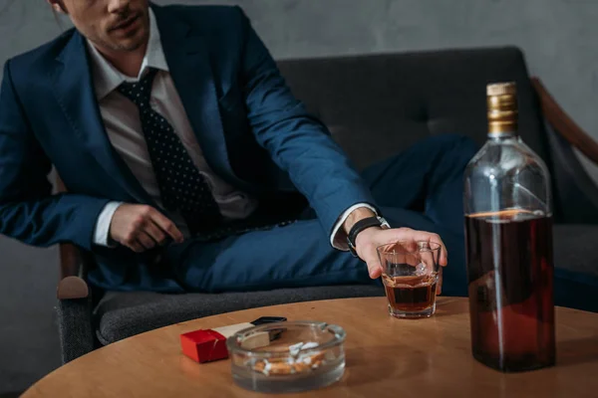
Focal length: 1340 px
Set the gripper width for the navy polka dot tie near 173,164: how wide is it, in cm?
7.3 cm.
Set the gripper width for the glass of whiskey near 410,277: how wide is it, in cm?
7.4 cm.
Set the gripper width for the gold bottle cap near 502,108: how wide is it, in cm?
3.0 cm.
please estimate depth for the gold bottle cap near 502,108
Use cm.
146.0 cm.
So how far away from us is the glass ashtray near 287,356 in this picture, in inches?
59.3 in.
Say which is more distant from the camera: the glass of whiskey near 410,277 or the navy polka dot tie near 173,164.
The navy polka dot tie.
